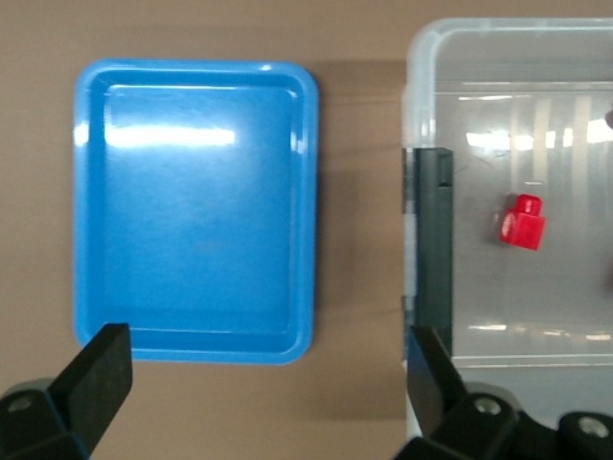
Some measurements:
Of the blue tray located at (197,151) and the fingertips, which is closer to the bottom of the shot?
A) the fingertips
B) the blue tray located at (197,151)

A)

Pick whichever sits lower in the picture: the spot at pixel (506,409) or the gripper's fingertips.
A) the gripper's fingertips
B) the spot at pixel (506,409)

B)

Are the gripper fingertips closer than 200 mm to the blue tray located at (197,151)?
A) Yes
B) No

B)

